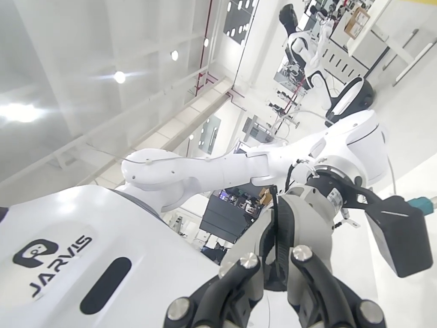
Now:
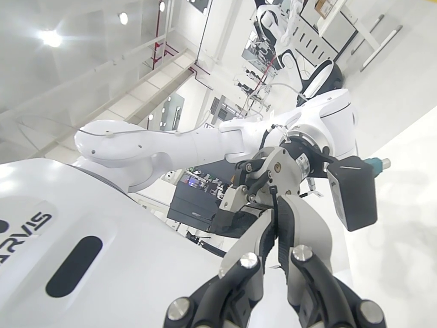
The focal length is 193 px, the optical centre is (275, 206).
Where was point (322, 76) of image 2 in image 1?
[351, 93]
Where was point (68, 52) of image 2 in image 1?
[129, 86]
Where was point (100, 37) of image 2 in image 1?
[155, 72]
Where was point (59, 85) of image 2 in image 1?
[120, 113]
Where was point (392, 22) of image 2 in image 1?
[428, 36]
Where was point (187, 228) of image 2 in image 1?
[216, 239]
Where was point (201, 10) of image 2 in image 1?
[239, 42]
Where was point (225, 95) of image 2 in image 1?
[257, 115]
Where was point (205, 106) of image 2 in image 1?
[239, 126]
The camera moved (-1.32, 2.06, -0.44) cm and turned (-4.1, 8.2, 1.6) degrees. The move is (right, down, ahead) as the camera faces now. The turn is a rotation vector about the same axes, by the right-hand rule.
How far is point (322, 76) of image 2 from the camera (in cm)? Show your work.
Match in image 1: (351, 93)
Lens distortion: small
Corrected for the turn = (351, 93) rotated by (4.1, -8.2, -1.6) degrees = (320, 77)
Parallax in x = 320 - 322 = -2 px, too small to triangulate
Depth ≈ 252.3 cm
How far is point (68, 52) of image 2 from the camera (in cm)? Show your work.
Match in image 1: (129, 86)
Lens distortion: small
Corrected for the turn = (129, 86) rotated by (4.1, -8.2, -1.6) degrees = (65, 52)
Parallax in x = 65 - 68 = -3 px, too small to triangulate
Depth ≈ 337.0 cm
